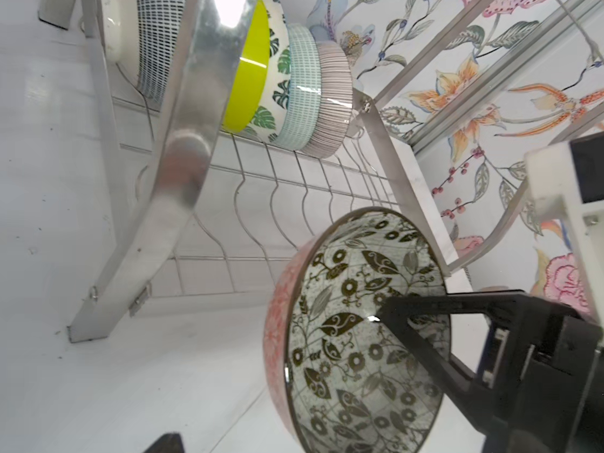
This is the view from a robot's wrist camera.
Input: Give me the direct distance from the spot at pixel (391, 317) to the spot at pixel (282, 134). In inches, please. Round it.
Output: 8
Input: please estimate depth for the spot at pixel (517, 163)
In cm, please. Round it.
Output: 66
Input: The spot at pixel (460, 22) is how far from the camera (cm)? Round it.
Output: 45
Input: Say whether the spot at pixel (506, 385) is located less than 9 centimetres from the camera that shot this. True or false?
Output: false
